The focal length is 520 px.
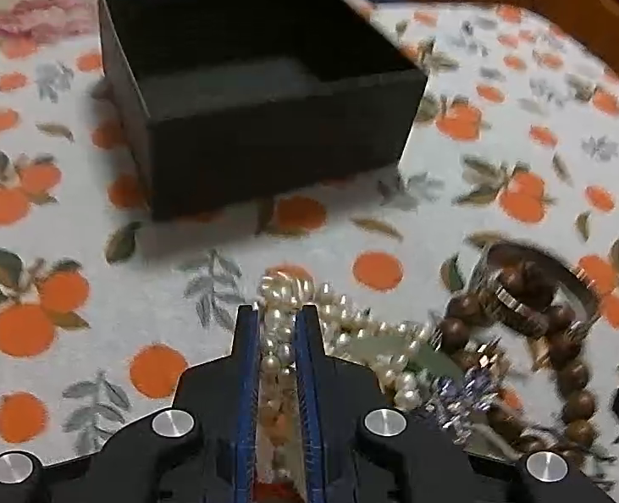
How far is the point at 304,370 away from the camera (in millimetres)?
97

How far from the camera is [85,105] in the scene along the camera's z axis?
10.19 inches

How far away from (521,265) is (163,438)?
0.612 ft

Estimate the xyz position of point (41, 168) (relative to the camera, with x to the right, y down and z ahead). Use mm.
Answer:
(-129, -38, 225)

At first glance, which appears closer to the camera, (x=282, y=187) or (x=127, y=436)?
(x=127, y=436)

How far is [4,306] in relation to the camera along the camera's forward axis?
17.7 centimetres

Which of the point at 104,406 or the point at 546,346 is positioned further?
the point at 546,346

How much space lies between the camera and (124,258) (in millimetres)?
203

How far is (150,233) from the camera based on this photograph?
0.699 feet

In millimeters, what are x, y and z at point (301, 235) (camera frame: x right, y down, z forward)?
(-3, -7, 226)

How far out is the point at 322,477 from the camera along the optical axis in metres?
0.074

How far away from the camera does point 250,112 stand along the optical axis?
0.190 m

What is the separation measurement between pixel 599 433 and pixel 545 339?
0.161 ft

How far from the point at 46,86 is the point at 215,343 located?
192mm

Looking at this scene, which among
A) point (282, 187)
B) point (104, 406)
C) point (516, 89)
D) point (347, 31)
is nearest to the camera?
point (104, 406)

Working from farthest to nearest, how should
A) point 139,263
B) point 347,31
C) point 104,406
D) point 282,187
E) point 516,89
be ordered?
1. point 516,89
2. point 347,31
3. point 282,187
4. point 139,263
5. point 104,406

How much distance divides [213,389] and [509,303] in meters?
0.145

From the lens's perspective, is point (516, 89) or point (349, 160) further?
point (516, 89)

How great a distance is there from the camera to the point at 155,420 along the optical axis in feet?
0.266

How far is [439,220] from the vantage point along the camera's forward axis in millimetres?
246

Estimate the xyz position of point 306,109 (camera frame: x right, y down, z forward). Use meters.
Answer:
(-0.001, -0.056, 0.203)

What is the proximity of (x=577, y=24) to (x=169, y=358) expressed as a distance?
1469 millimetres

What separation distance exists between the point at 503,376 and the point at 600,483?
0.063m
